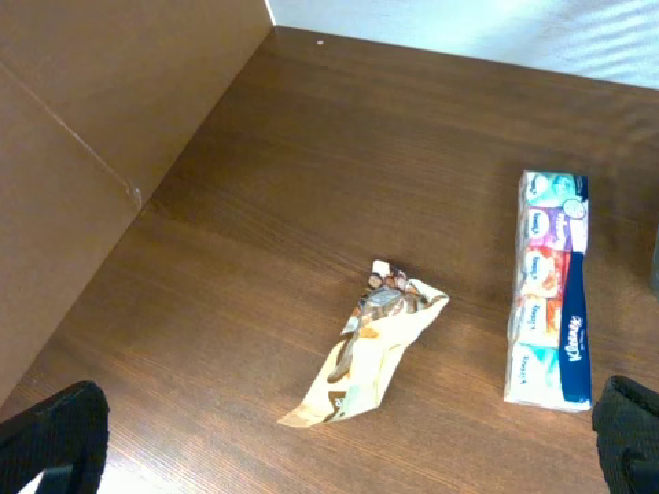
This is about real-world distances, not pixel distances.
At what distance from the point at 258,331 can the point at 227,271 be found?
0.332ft

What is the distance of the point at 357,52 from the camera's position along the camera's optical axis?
75.9 cm

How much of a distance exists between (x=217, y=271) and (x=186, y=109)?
0.901 ft

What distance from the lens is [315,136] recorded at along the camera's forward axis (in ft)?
2.266

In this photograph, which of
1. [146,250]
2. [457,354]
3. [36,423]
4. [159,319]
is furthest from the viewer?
[146,250]

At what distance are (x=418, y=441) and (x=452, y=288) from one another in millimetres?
177

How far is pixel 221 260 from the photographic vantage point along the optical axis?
0.622 metres

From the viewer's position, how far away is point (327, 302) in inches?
21.96

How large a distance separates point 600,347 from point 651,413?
1.510 feet

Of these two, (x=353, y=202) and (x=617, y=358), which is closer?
(x=617, y=358)

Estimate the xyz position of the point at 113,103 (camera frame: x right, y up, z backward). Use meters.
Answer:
(-0.276, 0.185, -0.602)

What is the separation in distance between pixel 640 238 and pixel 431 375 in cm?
30.3

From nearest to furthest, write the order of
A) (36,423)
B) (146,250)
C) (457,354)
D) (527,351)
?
(36,423) < (527,351) < (457,354) < (146,250)

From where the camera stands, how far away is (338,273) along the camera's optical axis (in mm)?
573

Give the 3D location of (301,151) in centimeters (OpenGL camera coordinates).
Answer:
(-4.1, 14.4, -68.3)

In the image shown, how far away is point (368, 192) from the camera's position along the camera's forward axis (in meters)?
0.620

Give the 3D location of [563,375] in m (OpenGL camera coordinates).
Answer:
(0.223, -0.123, -0.403)

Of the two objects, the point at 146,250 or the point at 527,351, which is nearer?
the point at 527,351

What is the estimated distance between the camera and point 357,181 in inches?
24.94

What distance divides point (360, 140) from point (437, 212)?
0.171 m

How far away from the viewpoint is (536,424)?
440mm

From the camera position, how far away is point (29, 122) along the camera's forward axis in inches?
20.38
